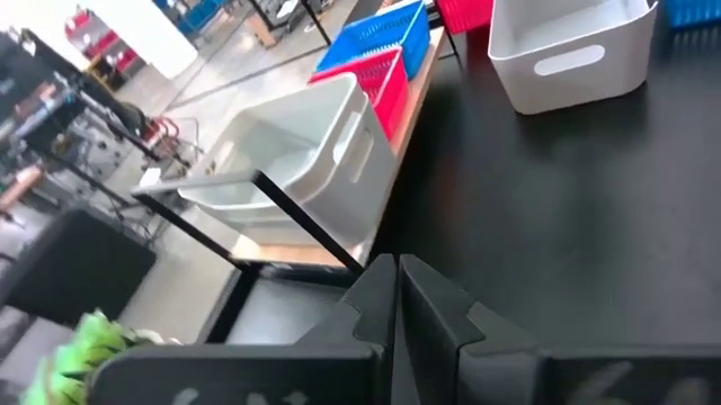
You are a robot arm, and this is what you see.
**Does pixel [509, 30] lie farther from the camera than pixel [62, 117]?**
No

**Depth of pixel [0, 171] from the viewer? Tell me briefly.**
Maybe 103.0 inches.

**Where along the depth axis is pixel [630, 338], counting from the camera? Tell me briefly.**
9.4 inches or so.

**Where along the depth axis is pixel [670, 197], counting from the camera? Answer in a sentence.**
I'd say 11.0 inches.

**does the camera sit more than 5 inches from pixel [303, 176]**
Yes

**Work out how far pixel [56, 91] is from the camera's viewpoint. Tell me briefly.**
Roughly 112.6 inches.

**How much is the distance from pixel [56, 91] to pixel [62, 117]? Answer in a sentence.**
I'd say 7.9 inches.

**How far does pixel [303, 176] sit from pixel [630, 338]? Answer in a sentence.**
The distance is about 10.0 inches.

